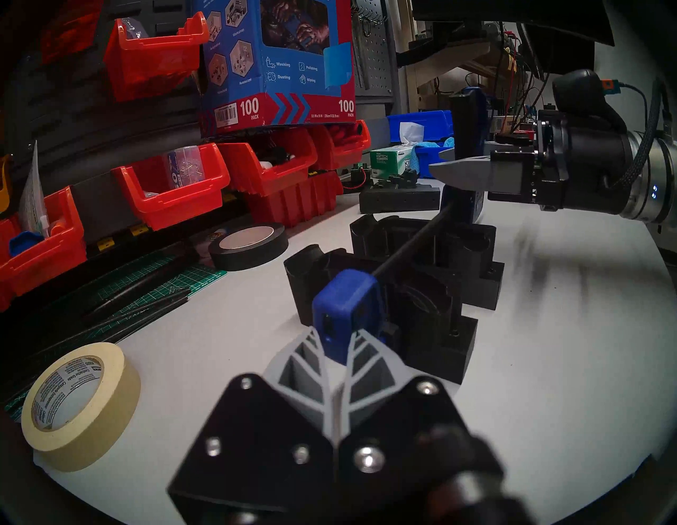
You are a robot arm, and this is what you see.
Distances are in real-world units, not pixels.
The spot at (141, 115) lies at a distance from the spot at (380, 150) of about 21.3 inches.
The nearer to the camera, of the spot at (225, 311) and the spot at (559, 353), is the spot at (559, 353).
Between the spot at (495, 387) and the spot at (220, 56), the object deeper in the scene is the spot at (220, 56).
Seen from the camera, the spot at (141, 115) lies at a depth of 13.1 inches.
